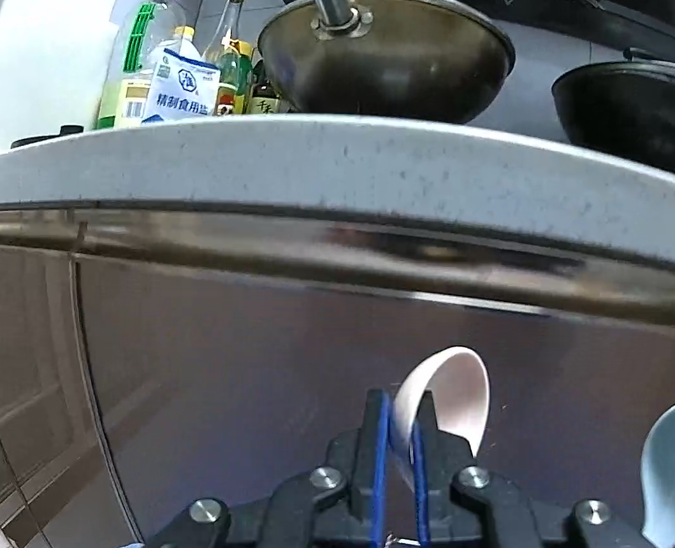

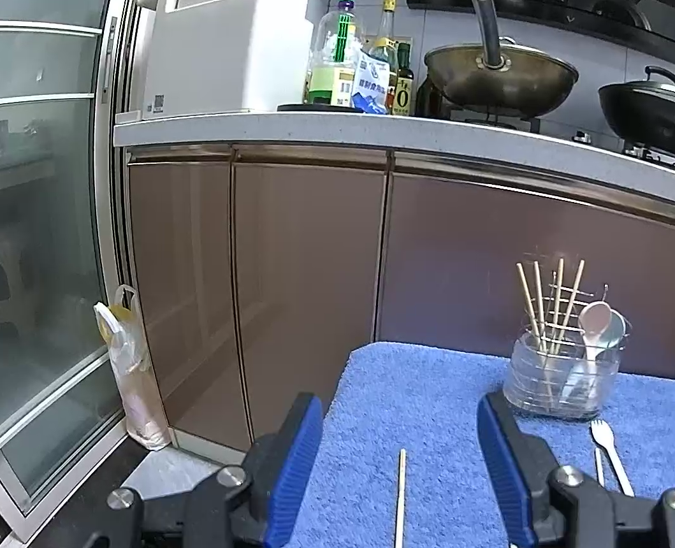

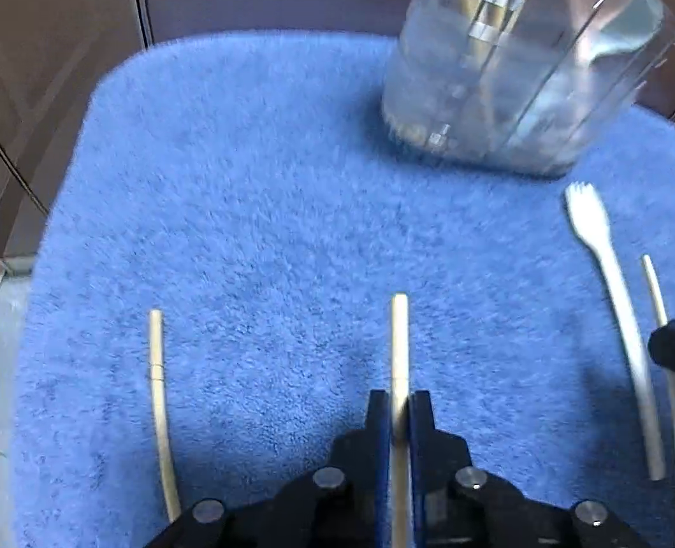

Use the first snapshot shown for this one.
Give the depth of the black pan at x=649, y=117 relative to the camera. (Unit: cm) 31.8
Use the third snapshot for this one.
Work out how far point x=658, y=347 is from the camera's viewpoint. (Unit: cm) 12.3
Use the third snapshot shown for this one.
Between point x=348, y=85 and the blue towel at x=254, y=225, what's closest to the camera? blue towel at x=254, y=225
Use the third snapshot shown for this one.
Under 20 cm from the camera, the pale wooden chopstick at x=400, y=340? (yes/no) yes
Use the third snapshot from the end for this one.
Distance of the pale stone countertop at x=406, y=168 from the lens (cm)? 16.6
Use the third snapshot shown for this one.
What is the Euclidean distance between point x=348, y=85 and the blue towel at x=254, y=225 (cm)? 12.6
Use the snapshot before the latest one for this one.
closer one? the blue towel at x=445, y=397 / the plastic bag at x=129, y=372 blue towel
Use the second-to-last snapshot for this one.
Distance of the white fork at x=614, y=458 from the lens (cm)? 32.4
